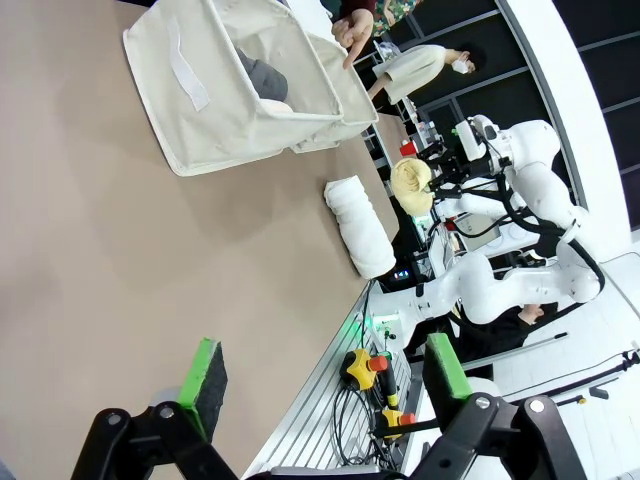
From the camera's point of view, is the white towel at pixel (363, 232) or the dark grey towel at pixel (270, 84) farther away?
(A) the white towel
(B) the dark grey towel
(A)
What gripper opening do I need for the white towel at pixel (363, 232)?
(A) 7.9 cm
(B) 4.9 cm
(A)
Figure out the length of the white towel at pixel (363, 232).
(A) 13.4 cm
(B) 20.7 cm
(B)
